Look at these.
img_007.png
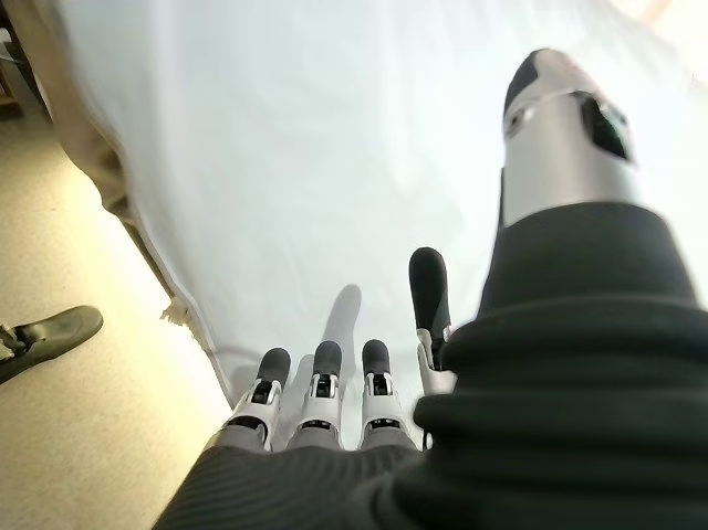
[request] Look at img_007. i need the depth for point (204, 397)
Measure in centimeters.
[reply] 50.3 centimeters
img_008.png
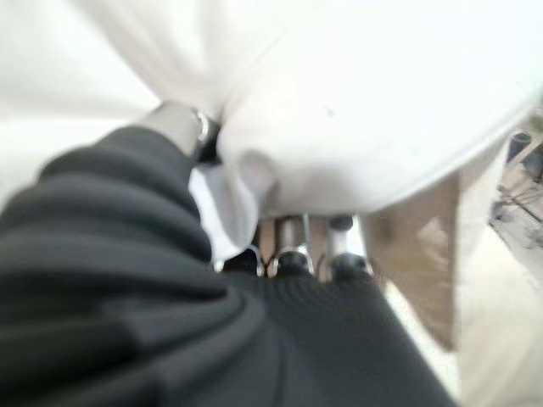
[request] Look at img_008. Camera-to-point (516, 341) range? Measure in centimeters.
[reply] 45.3 centimeters
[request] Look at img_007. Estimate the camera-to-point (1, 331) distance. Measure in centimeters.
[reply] 46.5 centimeters
